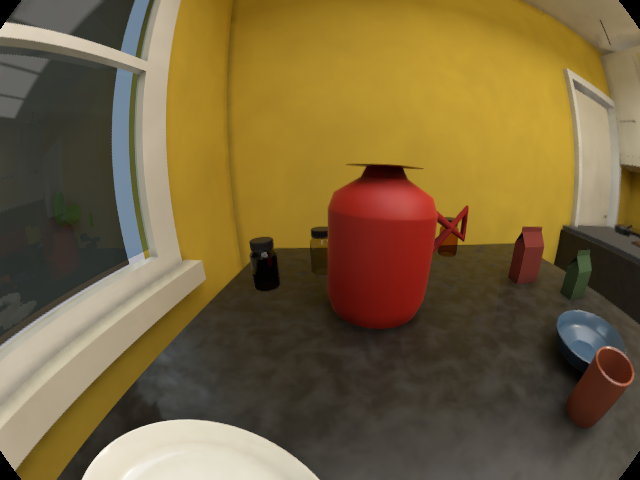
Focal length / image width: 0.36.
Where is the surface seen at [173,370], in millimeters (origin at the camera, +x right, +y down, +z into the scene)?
(-247, 220, 290)

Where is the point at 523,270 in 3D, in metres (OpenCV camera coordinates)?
(0.558, 0.084, 0.455)

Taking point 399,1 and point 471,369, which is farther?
point 399,1

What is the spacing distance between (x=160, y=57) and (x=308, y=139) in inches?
31.70

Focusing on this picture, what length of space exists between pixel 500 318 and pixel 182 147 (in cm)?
116.0

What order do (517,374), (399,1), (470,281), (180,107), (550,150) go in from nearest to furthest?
(517,374), (470,281), (180,107), (399,1), (550,150)

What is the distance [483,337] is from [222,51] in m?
1.628

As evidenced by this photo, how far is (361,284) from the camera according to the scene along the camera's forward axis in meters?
0.372

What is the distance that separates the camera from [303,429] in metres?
0.214

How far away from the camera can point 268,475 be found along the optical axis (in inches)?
5.46

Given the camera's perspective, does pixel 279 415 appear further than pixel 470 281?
No

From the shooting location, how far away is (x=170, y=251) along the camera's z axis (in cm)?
71.3

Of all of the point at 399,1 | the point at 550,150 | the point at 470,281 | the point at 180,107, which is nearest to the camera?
the point at 470,281

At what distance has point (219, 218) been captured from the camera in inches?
43.38

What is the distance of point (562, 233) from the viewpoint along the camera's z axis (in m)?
0.998

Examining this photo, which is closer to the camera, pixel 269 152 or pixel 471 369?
pixel 471 369

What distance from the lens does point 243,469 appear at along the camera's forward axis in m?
0.143

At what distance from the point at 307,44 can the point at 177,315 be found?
4.761 feet

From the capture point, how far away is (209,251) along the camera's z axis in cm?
100.7

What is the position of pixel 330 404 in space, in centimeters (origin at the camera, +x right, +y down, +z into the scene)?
(1.4, 21.7, 25.1)

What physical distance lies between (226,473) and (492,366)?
15.47 inches

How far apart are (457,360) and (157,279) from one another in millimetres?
846

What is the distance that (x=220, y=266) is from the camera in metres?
1.103
